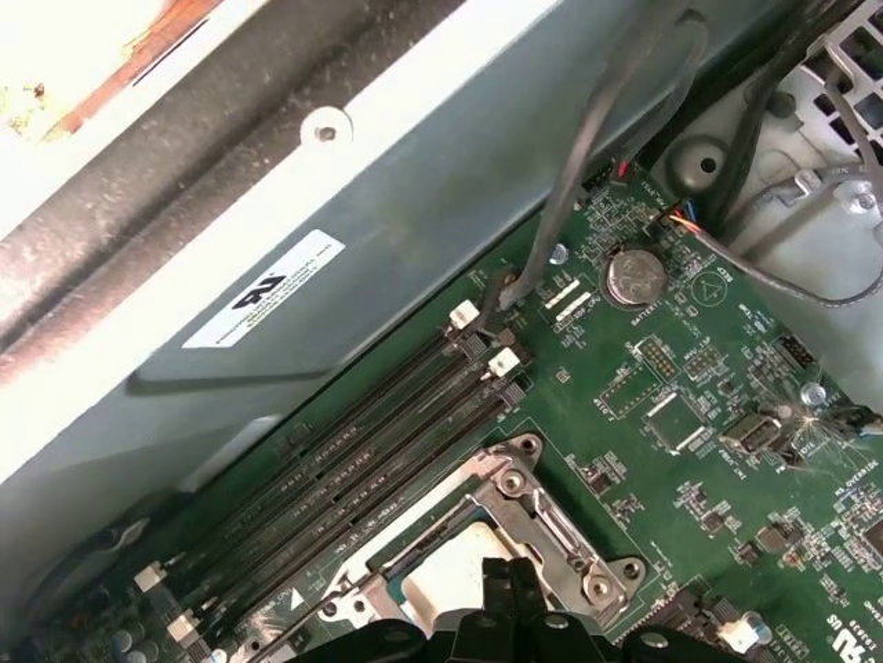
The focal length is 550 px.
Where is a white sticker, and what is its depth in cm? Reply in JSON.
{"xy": [318, 249], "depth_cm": 9.4}
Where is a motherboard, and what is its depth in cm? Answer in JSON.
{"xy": [627, 431], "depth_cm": 19.3}
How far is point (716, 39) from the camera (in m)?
0.179
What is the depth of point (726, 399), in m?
0.191
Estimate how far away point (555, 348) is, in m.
0.197
